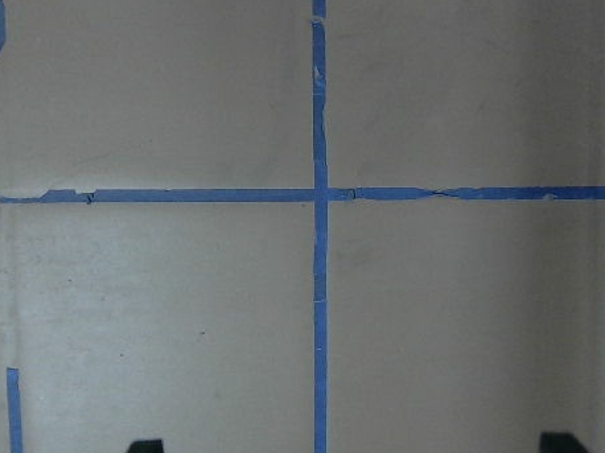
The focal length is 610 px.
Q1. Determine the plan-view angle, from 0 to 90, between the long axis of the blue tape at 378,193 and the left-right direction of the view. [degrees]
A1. 0 degrees

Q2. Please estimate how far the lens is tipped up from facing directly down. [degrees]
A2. 5 degrees

